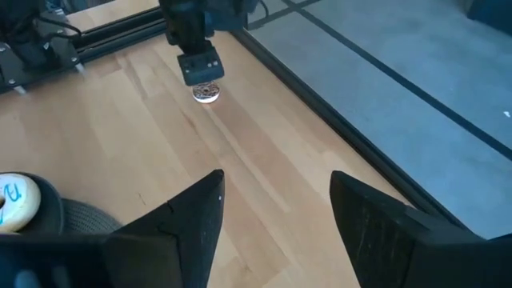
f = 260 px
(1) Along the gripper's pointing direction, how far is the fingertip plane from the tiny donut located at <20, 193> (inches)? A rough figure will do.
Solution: 8
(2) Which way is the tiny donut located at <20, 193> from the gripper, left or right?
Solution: left
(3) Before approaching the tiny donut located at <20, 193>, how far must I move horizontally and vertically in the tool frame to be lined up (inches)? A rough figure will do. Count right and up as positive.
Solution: [-12, -5]
